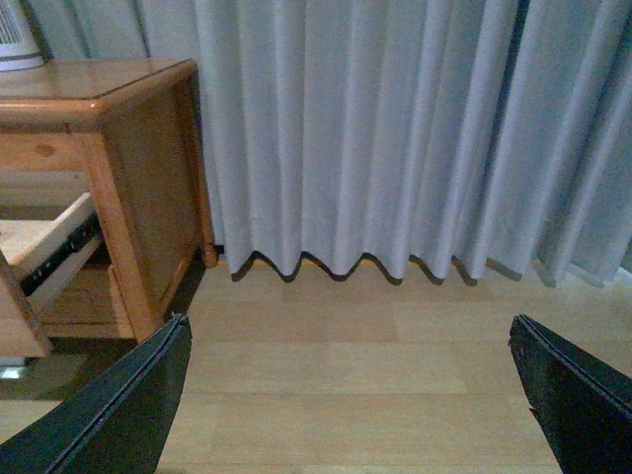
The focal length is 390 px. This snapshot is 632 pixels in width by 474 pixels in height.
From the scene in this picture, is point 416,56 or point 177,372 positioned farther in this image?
point 416,56

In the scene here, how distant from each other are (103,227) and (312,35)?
20.22 inches

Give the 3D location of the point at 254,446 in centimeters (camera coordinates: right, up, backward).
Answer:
(-10.0, -33.2, -63.3)

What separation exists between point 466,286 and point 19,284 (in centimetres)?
89.3

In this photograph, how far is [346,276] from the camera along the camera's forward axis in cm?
101.4

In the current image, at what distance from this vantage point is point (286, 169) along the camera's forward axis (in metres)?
0.857

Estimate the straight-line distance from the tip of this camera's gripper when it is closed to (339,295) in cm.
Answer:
85.3

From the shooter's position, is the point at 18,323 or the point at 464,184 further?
the point at 464,184

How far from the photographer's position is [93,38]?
0.787 meters

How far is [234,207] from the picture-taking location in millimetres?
907

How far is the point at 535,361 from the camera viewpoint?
3.52 inches

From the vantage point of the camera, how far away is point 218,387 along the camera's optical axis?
0.728 meters

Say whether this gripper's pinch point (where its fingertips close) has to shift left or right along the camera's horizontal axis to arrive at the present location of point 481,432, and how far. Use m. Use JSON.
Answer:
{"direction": "right", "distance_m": 0.270}

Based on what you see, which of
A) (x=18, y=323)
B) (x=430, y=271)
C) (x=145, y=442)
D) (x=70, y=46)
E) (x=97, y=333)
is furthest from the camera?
(x=430, y=271)

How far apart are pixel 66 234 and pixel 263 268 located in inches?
22.07

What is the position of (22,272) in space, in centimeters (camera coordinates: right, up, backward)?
(-33.3, -3.4, -44.1)

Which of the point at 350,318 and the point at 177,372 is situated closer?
the point at 177,372

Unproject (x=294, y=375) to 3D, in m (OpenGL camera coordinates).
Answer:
(-0.041, -0.257, -0.753)

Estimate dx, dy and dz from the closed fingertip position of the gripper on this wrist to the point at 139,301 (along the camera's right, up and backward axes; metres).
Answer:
(-0.283, -0.071, -0.510)

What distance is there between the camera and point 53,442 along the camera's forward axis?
0.061m

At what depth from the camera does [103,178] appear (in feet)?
1.668

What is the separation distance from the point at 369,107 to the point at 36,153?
0.571m

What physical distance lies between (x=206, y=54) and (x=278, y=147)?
8.90 inches

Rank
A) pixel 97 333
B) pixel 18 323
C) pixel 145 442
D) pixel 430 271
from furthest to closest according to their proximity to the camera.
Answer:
pixel 430 271
pixel 97 333
pixel 18 323
pixel 145 442

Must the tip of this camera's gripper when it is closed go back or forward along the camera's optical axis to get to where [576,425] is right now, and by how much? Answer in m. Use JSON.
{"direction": "back", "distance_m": 0.022}

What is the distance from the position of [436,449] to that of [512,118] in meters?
0.646

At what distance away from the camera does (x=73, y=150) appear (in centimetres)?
49.4
